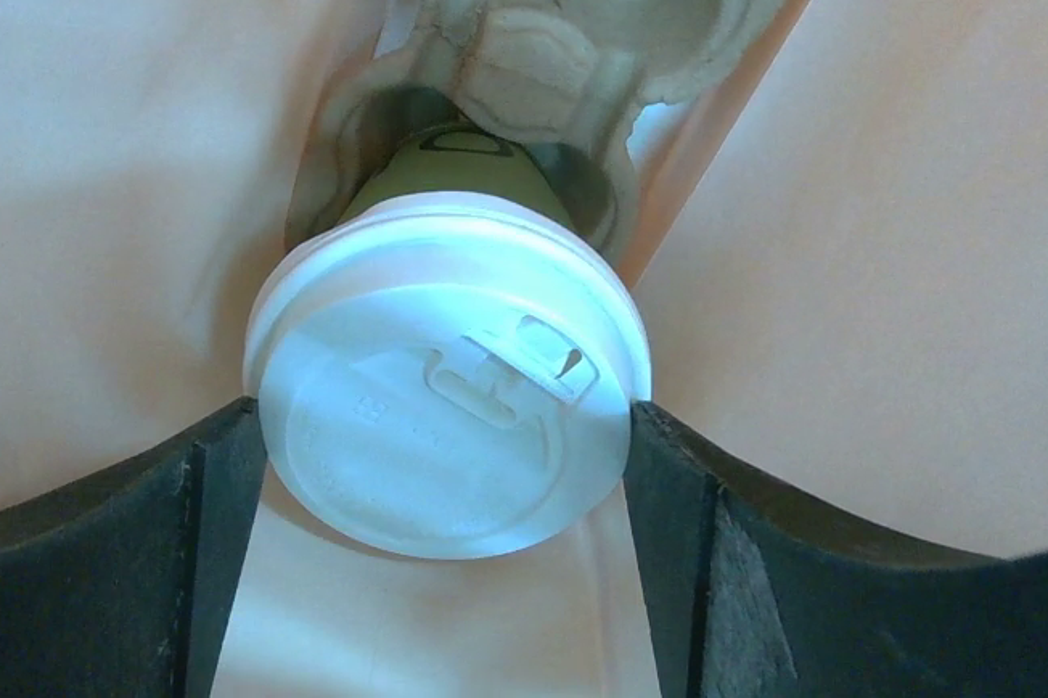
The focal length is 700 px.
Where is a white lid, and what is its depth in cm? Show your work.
Location: (446, 343)
Edge pixels: (276, 464), (625, 289)
Size in the image = √((625 − 276)² + (464 − 289)²) = 390 px
Actual size ≈ 7.9 cm
Distance = focal length × actual size / size in the image = 700 × 7.9 / 390 = 14.2 cm
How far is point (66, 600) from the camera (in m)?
0.072
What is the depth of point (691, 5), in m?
0.209
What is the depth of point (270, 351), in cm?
13.4
